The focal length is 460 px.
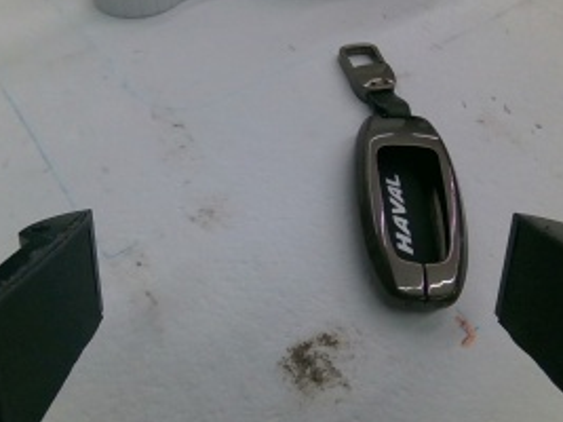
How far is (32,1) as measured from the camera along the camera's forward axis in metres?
0.28

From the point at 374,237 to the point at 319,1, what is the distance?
0.18m

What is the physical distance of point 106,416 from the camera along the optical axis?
143 mm

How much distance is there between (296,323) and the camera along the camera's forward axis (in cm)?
16.5

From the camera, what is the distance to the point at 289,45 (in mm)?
260

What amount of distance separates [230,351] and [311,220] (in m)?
0.06

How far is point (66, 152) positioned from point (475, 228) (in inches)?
7.21

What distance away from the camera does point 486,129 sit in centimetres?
22.6

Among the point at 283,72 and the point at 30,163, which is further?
the point at 283,72

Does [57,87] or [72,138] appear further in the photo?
[57,87]

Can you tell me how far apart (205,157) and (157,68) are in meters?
0.07

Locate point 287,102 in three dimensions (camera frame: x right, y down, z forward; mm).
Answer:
(3, -55, 232)

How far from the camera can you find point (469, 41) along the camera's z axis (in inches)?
10.57

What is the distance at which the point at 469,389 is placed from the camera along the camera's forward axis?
0.508 feet

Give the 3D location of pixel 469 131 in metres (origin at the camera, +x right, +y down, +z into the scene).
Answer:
(0.090, -0.038, 0.225)

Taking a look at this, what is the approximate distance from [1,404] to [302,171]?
159mm

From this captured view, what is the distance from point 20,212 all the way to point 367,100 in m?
0.17

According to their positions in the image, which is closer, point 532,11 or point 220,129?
point 220,129

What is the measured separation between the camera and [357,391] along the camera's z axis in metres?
0.15

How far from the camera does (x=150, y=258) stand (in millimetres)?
177

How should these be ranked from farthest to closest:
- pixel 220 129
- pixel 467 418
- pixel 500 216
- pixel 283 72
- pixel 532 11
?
pixel 532 11
pixel 283 72
pixel 220 129
pixel 500 216
pixel 467 418

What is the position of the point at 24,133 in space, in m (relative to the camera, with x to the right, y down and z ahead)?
(-0.124, -0.037, 0.213)

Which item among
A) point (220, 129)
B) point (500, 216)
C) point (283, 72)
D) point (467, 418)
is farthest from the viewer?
point (283, 72)
